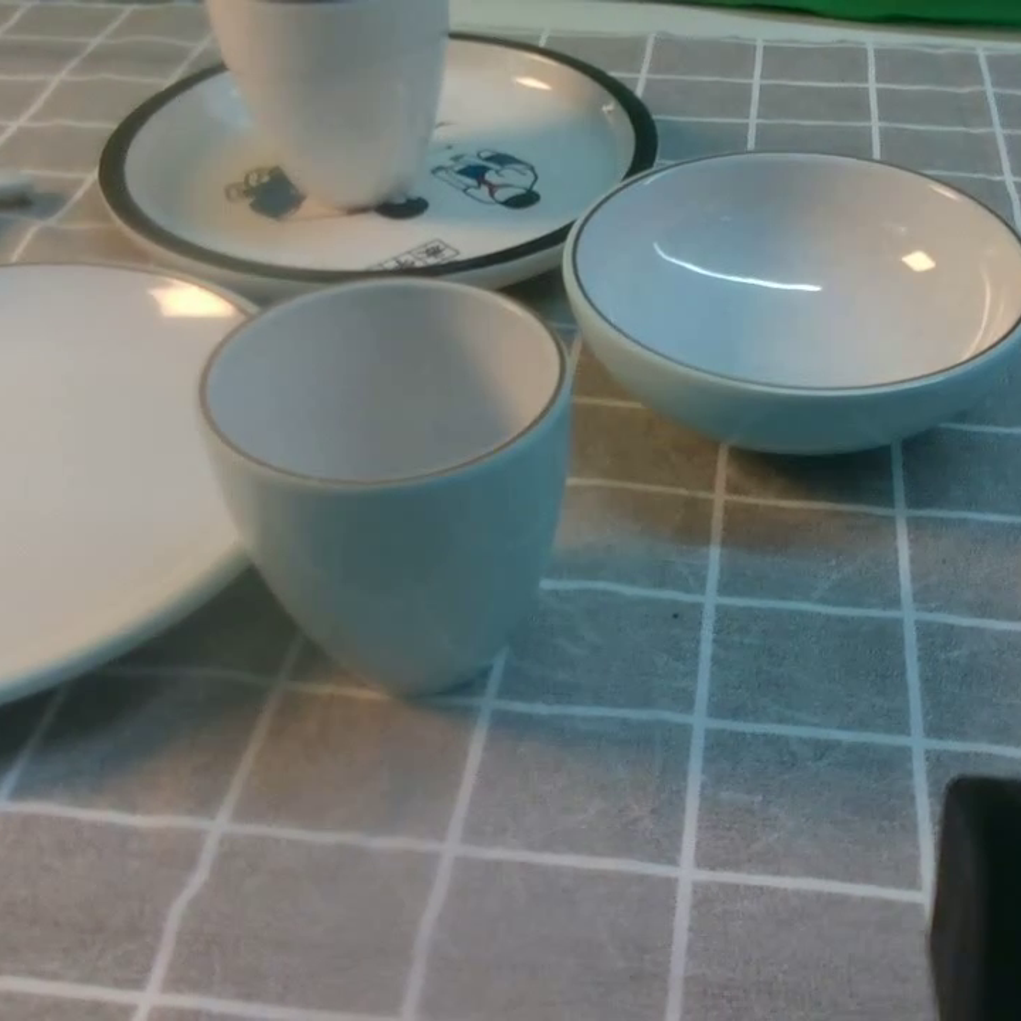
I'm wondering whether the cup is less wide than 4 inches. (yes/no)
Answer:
Yes.
